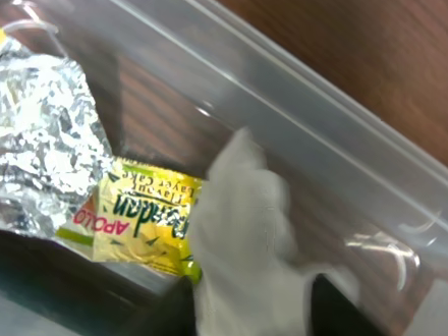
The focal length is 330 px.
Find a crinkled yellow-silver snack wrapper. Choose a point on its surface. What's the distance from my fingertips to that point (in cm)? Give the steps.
Where the fingertips would meet: at (249, 291), depth ≈ 9.5 cm
Crinkled yellow-silver snack wrapper: at (45, 153), depth ≈ 16.0 cm
Forward = object depth - fingertip depth = 16.0 - 9.5 = 6.5 cm
Right of the fingertips ≈ -10.0 cm
Down from the fingertips ≈ -4.4 cm
Total distance = sqrt(forward^2 + right^2 + down^2) = sqrt(6.5^2 + (-10.0)^2 + (-4.4)^2) = 12.7 cm
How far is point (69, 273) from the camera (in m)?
0.18
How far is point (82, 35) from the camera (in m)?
0.18
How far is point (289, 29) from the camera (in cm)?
20.8
